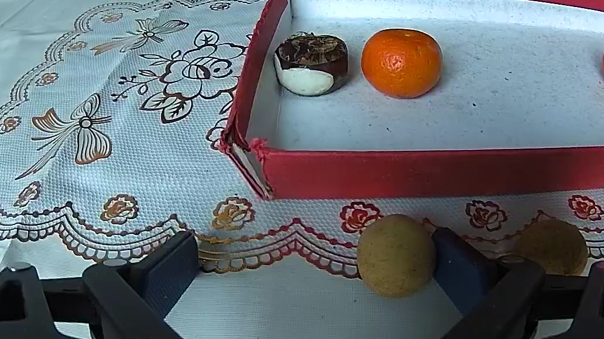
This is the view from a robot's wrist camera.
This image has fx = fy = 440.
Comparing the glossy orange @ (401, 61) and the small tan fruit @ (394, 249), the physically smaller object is the small tan fruit.
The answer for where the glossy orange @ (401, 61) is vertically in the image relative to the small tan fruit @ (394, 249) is up.
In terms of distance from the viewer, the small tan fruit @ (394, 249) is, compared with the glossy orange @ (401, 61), closer.
